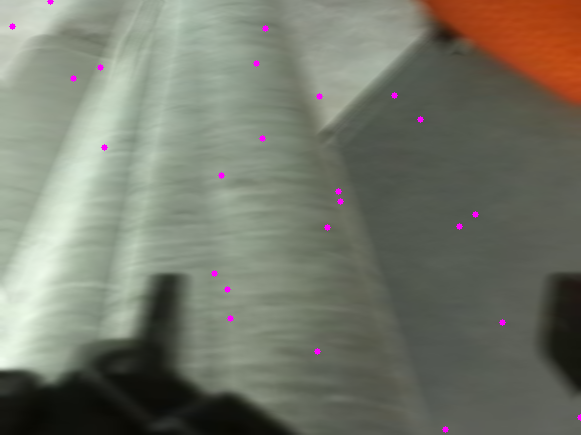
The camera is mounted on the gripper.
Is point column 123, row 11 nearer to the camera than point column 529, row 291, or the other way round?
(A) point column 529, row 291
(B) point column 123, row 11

B

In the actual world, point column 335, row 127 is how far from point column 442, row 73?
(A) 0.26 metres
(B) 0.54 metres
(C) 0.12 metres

A

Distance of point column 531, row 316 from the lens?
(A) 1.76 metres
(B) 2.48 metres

A

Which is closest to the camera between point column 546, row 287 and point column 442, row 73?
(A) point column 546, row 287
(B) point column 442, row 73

B

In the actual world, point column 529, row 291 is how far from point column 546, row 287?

0.04 metres.

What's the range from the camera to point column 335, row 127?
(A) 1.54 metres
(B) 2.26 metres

A

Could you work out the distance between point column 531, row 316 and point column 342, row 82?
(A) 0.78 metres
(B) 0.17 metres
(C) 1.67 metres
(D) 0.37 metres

A

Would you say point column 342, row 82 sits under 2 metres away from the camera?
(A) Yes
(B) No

A

